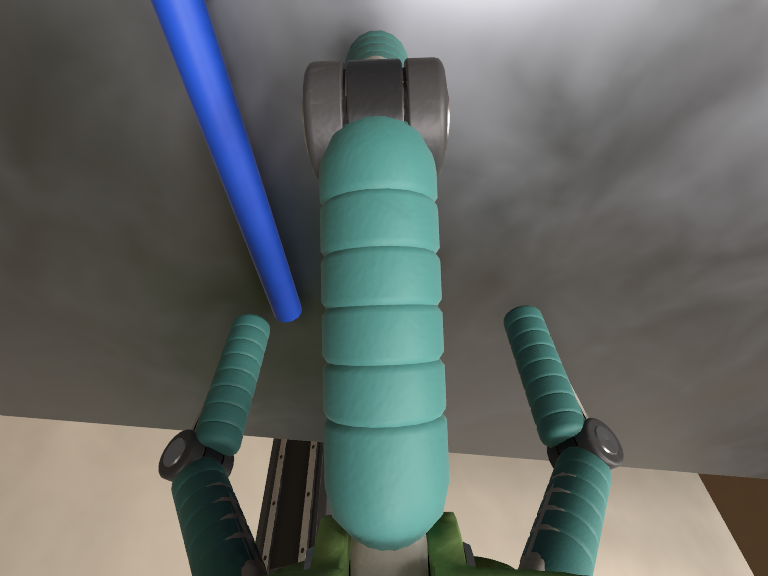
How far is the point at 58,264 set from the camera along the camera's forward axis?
0.164 meters

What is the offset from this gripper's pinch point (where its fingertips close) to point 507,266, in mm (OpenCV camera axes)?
(51, 0, 37)

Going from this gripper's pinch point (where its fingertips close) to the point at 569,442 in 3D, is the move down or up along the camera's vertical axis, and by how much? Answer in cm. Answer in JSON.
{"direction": "down", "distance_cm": 5.3}

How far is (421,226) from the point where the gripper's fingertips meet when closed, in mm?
90

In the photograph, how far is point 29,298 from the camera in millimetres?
177

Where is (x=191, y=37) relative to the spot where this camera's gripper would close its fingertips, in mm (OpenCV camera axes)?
(-47, -51, -33)

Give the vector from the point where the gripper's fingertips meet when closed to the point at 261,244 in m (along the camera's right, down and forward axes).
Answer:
(-0.043, -0.006, 0.011)

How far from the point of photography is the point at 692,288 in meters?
0.181

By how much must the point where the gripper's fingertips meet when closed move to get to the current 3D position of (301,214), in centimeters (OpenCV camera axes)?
(-3.0, -1.8, 1.7)

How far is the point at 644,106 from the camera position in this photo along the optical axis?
4.90 inches

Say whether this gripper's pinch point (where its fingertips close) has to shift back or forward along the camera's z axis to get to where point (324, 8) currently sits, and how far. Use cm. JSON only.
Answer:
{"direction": "back", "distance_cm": 2.7}

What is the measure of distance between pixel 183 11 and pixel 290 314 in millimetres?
107

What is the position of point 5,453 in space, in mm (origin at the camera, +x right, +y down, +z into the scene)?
(-1400, 612, 1509)

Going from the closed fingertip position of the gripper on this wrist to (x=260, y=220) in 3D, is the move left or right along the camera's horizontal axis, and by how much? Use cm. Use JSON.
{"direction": "left", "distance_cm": 4.2}

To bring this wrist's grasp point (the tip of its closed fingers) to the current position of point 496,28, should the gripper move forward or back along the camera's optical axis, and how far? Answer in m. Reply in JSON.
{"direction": "back", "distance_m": 0.023}

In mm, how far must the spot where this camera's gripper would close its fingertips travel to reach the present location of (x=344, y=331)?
92

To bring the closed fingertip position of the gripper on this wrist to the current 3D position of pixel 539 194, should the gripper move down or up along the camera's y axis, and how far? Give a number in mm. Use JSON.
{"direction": "up", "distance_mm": 24}

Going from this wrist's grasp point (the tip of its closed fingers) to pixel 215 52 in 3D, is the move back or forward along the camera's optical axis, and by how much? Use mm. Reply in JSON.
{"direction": "back", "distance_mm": 28}
